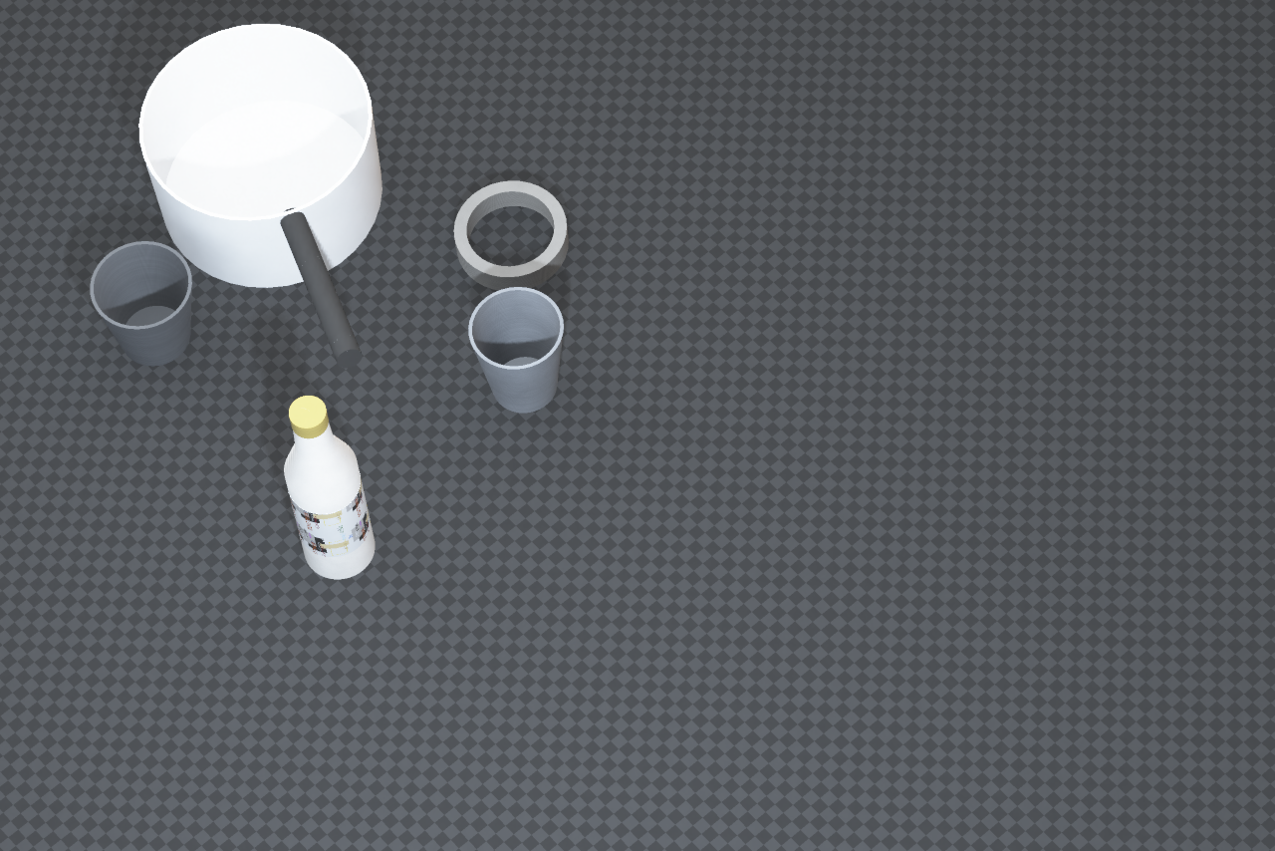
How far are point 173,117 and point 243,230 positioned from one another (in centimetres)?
17.1

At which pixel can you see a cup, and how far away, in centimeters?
[518,346], 395.7 centimeters

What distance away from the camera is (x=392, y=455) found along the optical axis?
154.86 inches

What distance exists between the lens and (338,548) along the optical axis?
150.85 inches

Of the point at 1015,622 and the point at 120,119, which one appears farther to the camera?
the point at 120,119

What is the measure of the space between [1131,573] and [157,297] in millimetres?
869

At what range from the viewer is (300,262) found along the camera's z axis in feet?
12.764

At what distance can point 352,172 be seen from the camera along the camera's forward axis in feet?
12.933

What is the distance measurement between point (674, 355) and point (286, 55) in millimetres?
436

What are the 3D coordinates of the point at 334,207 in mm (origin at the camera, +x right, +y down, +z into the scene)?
(-258, -185, 3954)

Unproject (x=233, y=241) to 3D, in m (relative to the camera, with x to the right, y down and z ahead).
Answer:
(-0.344, -0.156, 3.956)

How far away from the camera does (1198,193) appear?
4.017 m

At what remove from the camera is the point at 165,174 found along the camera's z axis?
160.34 inches

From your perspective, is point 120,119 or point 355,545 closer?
point 355,545

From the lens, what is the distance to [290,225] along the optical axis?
154.12 inches

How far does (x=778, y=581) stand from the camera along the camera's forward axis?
12.648ft

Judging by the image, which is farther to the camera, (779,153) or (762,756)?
(779,153)

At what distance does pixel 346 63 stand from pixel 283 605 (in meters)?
0.482
